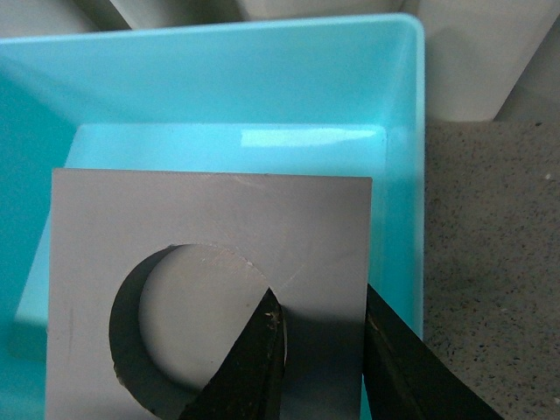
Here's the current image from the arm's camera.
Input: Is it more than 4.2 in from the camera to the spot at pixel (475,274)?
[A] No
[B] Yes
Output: B
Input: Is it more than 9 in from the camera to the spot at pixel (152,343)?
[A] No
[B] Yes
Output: A
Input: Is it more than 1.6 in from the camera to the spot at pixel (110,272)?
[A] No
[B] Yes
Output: B
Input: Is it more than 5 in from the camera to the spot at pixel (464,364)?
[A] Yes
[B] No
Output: A
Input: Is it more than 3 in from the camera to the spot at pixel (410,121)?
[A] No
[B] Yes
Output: B
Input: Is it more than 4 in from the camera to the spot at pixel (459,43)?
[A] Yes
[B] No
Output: A
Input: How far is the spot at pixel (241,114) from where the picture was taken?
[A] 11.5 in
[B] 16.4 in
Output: A
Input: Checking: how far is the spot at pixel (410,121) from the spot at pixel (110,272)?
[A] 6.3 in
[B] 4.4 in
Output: A
